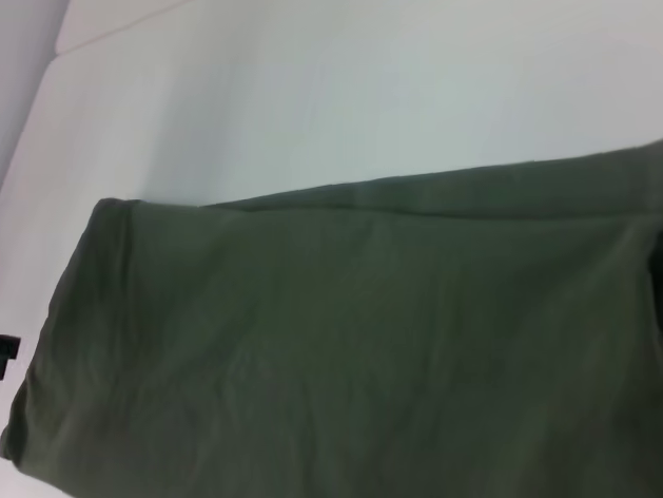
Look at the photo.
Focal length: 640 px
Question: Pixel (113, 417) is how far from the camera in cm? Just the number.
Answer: 47.6

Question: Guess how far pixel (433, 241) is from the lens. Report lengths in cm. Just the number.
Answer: 33.6

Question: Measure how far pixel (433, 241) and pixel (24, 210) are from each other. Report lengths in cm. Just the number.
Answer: 59.6

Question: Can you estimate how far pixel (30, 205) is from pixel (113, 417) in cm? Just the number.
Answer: 38.1

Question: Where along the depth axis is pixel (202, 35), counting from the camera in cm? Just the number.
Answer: 58.7

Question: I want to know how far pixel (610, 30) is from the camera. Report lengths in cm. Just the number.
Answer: 30.6

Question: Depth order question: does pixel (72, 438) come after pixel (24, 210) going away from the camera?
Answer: No.

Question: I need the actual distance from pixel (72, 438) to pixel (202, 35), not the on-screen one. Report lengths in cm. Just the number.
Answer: 36.1

